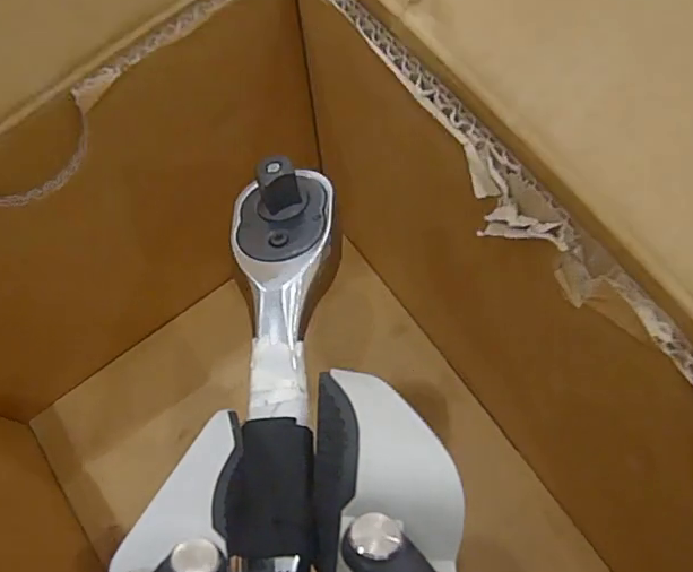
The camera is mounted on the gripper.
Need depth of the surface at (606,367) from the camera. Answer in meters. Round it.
0.16m.
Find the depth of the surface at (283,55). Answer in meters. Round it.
0.23m.
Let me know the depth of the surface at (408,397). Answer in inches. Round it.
11in.
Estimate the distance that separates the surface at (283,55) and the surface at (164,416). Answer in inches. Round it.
7in.
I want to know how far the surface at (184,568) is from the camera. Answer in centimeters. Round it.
7cm.
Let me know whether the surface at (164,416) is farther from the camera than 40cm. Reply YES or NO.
NO.
